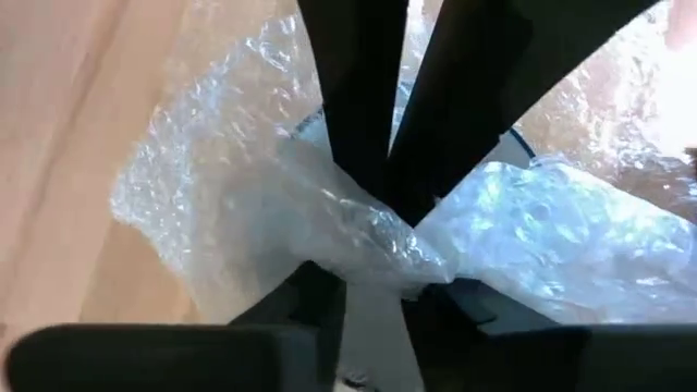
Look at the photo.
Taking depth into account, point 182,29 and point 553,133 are 8 inches apart.
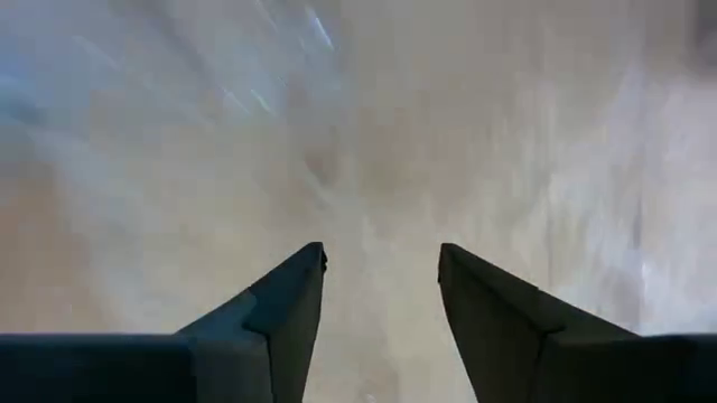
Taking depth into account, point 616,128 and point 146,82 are 8 inches apart.
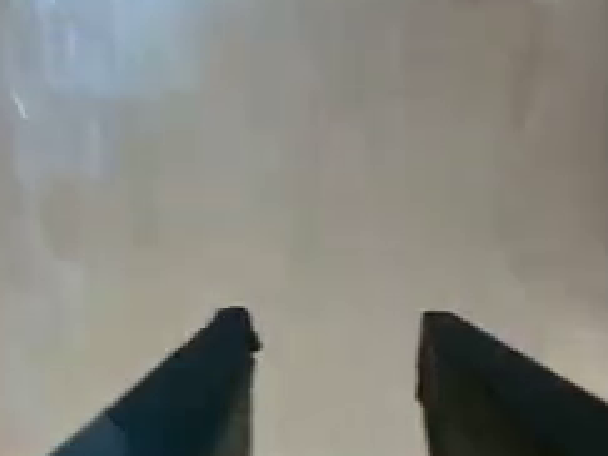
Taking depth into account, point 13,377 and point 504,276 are 4 inches apart.
